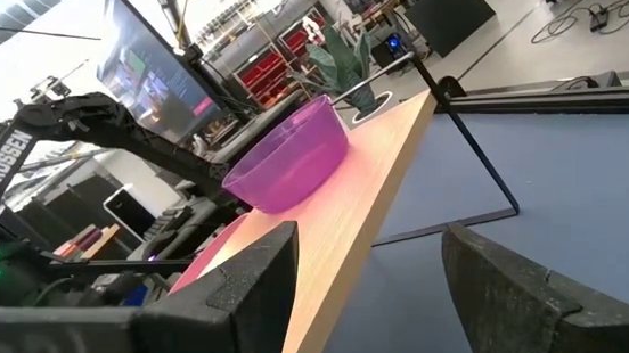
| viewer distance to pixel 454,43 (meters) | 3.96 |
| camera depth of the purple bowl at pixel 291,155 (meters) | 0.26 |
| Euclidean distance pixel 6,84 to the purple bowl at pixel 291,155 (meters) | 4.79 |
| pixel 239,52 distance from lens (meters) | 5.33 |
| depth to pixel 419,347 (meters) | 0.29 |
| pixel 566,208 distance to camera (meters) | 0.29 |
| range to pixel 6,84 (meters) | 3.84 |
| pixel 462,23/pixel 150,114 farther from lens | pixel 462,23 |
